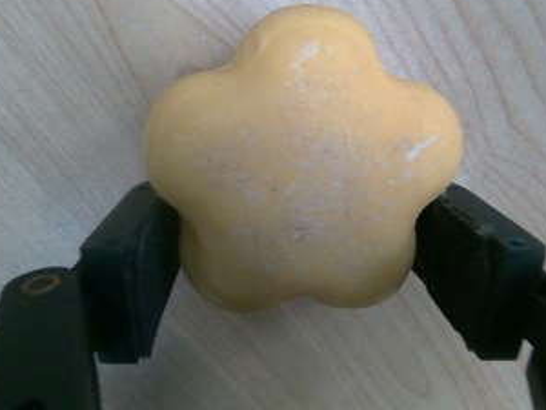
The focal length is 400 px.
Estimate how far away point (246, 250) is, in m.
0.07
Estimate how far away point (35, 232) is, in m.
0.10
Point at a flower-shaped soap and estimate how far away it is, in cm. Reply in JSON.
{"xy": [303, 148], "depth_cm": 6.8}
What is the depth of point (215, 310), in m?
0.12
